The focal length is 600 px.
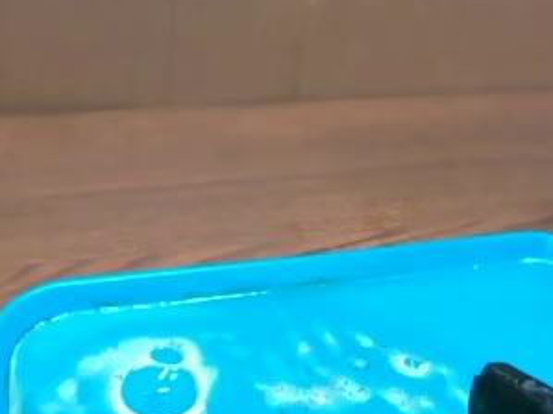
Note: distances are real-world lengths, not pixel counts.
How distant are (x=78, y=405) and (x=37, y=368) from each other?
33mm

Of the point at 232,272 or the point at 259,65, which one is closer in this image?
the point at 232,272

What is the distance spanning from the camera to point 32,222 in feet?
1.364

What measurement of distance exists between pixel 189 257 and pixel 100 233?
0.068 m

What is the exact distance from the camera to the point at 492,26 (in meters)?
0.723

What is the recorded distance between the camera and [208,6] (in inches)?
22.94

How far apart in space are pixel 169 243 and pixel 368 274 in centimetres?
13.6

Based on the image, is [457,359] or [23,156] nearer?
[457,359]

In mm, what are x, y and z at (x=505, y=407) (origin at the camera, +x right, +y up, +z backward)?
(32, -29, -94)

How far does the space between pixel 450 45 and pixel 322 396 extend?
1.696ft

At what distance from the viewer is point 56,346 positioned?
31.5cm

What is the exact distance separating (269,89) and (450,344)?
37.5 cm

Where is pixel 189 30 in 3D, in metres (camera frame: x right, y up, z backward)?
(-0.088, 0.177, -0.589)

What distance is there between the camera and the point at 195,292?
0.367m

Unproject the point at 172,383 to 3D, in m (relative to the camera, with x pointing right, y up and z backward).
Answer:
(-0.054, -0.091, -0.309)

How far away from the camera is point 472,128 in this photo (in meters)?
0.662

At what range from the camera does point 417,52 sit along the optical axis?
0.704m

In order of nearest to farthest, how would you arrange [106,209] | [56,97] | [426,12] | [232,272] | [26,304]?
[26,304] → [232,272] → [106,209] → [56,97] → [426,12]

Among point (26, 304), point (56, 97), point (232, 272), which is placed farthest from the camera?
point (56, 97)

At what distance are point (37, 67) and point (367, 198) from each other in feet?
1.093

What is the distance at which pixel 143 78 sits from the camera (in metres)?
0.599

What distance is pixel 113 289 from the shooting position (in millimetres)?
350

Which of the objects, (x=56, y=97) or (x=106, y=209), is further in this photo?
(x=56, y=97)
